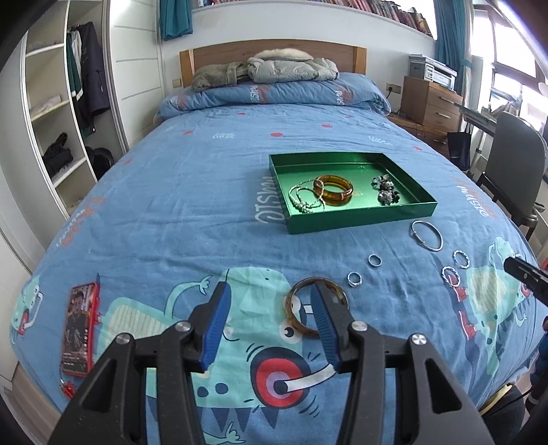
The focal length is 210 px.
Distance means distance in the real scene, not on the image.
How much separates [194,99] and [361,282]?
4.443ft

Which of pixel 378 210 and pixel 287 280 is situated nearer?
pixel 287 280

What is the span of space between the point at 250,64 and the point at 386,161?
44.63 inches

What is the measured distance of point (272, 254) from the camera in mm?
283

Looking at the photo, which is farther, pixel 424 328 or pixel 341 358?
pixel 424 328

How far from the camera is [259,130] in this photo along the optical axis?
69.2 centimetres

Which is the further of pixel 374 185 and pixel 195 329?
pixel 374 185

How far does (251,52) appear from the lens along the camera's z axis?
1227 millimetres

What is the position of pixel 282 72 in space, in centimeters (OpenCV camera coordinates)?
(6.7, -95.7, 101.0)

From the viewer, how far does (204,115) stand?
983 mm

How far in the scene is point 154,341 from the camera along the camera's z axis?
6.5cm

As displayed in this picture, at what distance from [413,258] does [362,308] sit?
0.12m

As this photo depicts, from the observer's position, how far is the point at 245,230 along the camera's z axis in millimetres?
314

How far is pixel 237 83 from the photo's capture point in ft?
3.55

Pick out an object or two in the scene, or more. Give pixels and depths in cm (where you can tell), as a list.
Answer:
- brown bangle (301, 308)
- red phone (79, 321)
- bead bracelet (304, 201)
- dresser (430, 106): 114.7 cm
- green tray (359, 218): 30.4 cm
- large silver bangle (426, 235)

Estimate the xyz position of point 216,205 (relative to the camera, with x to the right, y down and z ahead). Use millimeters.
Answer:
(-96, -44, 362)

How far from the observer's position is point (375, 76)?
1.35 metres

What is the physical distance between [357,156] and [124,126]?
140.1 cm
